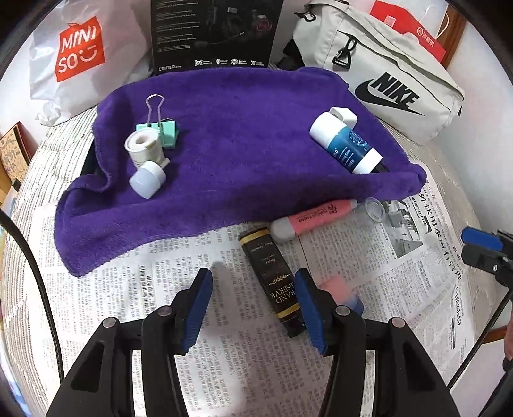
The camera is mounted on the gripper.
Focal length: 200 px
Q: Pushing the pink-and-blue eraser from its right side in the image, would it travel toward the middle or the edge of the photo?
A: the middle
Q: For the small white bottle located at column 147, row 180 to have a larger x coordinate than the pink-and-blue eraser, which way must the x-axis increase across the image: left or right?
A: left
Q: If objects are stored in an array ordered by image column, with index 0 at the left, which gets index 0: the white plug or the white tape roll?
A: the white tape roll
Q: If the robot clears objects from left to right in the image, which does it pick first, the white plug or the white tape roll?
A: the white tape roll
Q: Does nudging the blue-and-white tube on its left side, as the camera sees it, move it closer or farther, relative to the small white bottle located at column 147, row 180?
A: farther
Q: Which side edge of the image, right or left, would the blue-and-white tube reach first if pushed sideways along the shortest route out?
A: right
